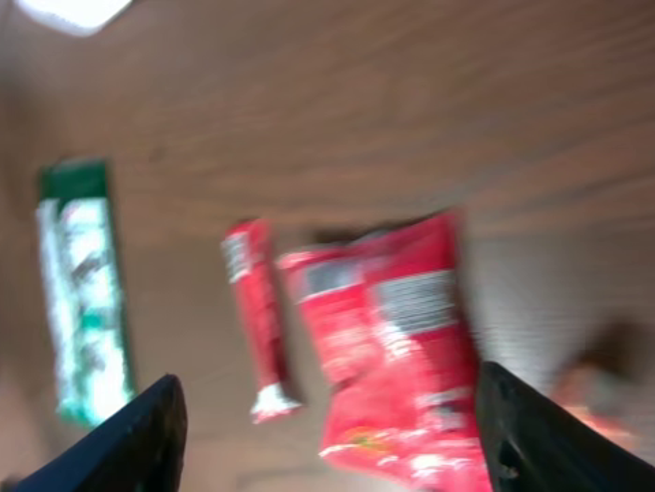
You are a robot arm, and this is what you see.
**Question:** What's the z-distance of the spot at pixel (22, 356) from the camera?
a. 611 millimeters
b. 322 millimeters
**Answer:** a. 611 millimeters

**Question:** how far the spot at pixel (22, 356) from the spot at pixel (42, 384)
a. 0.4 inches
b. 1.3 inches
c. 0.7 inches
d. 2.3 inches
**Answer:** d. 2.3 inches

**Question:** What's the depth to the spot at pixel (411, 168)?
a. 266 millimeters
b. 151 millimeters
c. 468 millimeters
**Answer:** a. 266 millimeters

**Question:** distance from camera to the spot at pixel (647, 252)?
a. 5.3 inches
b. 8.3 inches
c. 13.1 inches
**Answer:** b. 8.3 inches

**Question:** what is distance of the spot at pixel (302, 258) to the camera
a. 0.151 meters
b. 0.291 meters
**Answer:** b. 0.291 meters

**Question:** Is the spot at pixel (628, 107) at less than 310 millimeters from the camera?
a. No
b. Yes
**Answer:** b. Yes

